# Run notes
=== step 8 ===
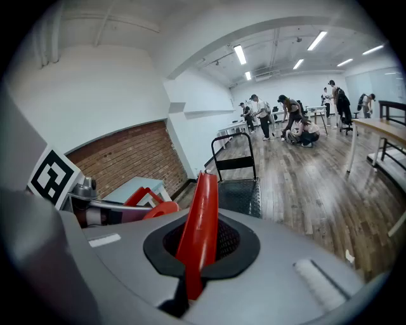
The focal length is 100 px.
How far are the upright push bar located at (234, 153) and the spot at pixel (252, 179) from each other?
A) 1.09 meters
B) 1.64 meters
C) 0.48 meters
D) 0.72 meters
B
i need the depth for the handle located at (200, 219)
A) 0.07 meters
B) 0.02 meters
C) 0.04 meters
A
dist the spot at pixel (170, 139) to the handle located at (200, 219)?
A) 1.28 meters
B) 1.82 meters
B
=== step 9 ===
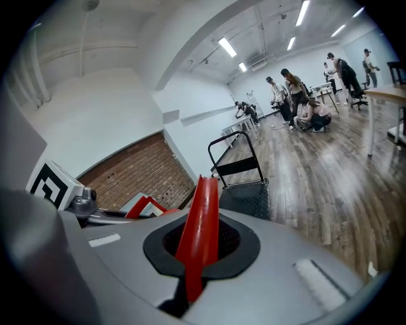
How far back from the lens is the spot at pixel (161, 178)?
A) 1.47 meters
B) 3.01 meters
A
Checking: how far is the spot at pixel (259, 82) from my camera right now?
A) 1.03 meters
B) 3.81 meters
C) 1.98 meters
B
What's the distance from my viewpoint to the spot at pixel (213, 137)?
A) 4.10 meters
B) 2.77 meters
B
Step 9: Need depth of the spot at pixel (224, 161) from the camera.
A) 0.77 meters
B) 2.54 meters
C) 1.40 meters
B
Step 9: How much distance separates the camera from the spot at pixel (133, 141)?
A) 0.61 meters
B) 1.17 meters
B
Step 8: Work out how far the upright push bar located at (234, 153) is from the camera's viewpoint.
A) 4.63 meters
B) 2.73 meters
B
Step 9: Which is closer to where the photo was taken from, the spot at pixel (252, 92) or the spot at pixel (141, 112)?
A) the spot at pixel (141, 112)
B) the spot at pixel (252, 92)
A
